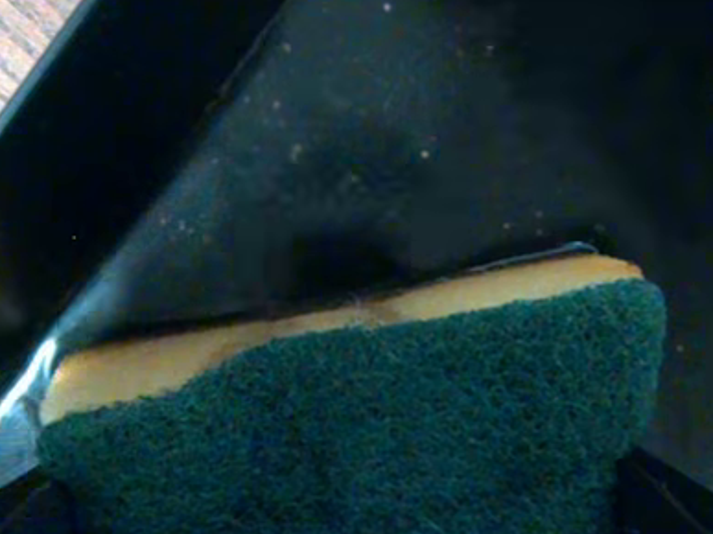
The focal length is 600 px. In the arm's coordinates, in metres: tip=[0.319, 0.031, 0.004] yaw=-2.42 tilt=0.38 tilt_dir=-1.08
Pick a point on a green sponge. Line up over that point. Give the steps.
Green sponge: at (378, 459)
Going straight down, the gripper lands at: (350, 471)
Error right in the image: about 0.003 m
Error up in the image: about 0.009 m
Image right, in the arm's axes = (cos(yaw), sin(yaw)) = (cos(-2.42), sin(-2.42)) = (-0.751, -0.661)
Image up, in the arm's axes = (-sin(yaw), cos(yaw)) = (0.661, -0.751)
Move = error right * image right + error up * image up = 0.003 * (-0.751, -0.661) + 0.009 * (0.661, -0.751) = (0.004, -0.009) m
Goal = tip + move = (0.319, 0.031) + (0.004, -0.009) = (0.323, 0.022) m
Length of the move = sqrt(0.004^2 + (-0.009)^2) = 0.010 m
Lined up before the move (within 0.02 m)? 0.010 < 0.02, so yes
